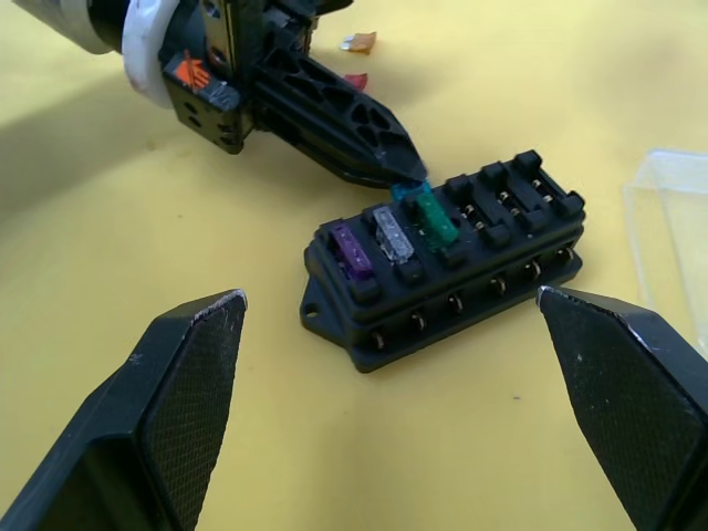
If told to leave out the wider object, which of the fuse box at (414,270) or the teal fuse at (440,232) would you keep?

The teal fuse.

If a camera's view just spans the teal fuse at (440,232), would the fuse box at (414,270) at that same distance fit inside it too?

No.

